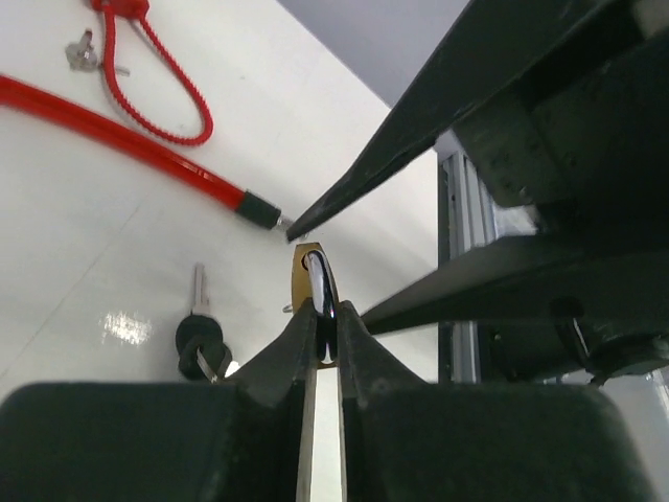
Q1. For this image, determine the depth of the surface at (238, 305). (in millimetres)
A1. About 223 millimetres.

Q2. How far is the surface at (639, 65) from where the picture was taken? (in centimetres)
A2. About 8.1 centimetres.

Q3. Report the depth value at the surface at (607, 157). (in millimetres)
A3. About 100 millimetres.

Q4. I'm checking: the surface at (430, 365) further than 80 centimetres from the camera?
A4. No.

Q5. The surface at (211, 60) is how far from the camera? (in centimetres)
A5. About 31.1 centimetres.

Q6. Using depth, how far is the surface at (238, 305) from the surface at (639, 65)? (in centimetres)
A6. About 19.4 centimetres.

